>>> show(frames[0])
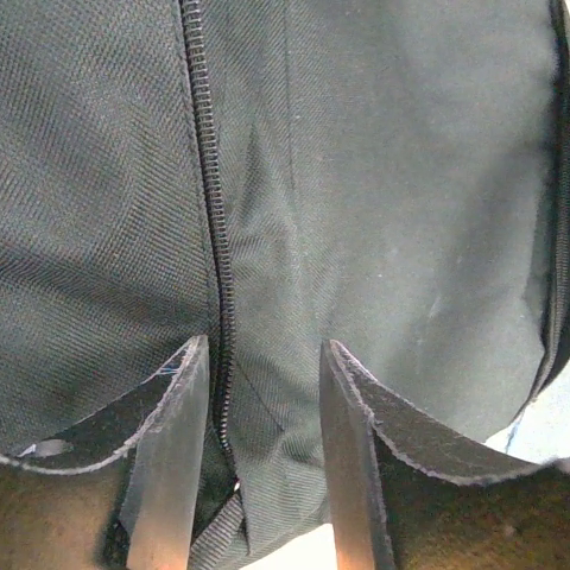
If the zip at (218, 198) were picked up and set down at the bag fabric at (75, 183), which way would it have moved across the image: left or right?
Left.
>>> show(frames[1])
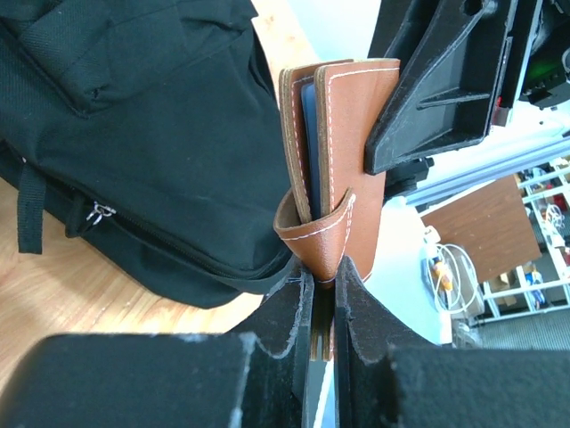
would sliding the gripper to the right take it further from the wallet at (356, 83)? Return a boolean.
False
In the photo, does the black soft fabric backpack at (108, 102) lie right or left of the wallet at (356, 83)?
Left.
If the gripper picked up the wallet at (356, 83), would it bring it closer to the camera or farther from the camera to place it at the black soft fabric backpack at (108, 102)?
Farther.
